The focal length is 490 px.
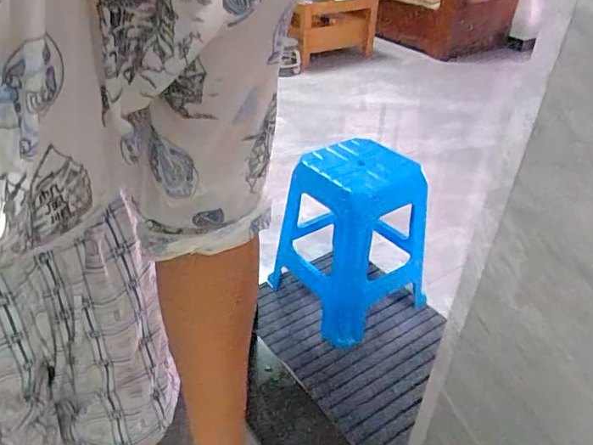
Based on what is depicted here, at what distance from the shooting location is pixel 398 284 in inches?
61.07

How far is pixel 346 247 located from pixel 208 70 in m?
1.163

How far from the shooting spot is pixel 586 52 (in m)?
0.330

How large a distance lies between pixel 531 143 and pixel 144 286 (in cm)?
45.5

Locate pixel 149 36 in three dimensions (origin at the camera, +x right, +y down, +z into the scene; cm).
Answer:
(-7.6, -9.6, 25.5)

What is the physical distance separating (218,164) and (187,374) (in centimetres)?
21.4

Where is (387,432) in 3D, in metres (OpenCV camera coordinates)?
(0.229, 0.533, 1.251)

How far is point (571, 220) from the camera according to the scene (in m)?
0.378

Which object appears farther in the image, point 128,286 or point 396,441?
point 396,441

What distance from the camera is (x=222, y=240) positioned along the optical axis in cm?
39.1

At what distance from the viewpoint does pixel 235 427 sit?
445mm

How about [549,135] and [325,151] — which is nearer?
[549,135]

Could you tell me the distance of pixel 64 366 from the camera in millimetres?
593

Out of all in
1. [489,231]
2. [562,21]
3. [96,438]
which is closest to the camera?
[562,21]

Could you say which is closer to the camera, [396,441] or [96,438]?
[96,438]

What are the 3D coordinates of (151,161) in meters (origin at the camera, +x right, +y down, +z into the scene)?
(-0.108, -0.045, 0.364)

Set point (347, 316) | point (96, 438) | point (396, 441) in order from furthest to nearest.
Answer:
1. point (347, 316)
2. point (396, 441)
3. point (96, 438)

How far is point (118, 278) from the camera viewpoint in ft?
1.855

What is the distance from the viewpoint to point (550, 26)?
34.6 cm

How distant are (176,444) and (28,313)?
0.618m

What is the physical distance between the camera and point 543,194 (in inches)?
15.21

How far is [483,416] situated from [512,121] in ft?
0.997

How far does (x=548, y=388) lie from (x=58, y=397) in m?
0.572
